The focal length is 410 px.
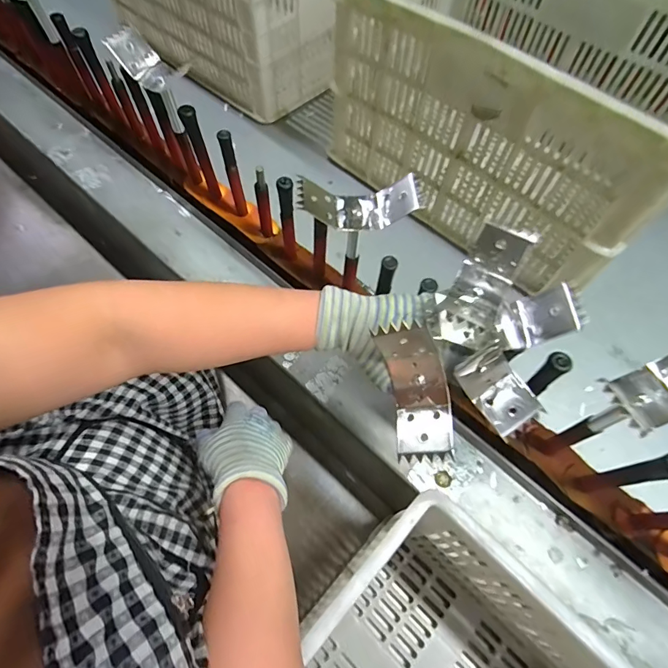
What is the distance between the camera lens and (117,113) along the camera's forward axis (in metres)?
0.69

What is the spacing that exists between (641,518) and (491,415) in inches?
8.35

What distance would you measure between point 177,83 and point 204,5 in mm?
139

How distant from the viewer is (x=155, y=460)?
0.50 metres

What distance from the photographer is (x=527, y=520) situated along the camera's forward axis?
0.45 m

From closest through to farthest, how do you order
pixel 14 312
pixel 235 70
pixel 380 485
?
1. pixel 14 312
2. pixel 380 485
3. pixel 235 70

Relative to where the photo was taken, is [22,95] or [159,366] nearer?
[159,366]

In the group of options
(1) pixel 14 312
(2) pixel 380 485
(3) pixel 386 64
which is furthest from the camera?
(2) pixel 380 485

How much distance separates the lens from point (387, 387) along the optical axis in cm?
36.6

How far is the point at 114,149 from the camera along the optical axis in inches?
27.15

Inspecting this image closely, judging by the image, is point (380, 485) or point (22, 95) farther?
point (22, 95)

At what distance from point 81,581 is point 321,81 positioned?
31.93 inches

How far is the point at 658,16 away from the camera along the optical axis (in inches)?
19.73

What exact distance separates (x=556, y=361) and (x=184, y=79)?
77.4cm

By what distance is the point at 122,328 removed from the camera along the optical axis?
30.5cm

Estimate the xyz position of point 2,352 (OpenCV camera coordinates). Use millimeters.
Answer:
(-203, 11, 251)

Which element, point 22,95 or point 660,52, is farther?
point 22,95

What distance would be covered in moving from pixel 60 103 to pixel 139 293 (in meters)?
0.63

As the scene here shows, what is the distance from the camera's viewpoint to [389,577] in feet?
1.84

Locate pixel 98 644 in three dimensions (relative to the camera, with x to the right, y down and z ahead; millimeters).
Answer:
(-121, 159, 211)

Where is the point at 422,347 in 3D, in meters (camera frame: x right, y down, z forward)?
(0.072, 0.011, 0.335)

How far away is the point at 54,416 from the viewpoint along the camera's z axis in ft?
1.49

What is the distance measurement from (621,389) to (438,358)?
0.484 ft
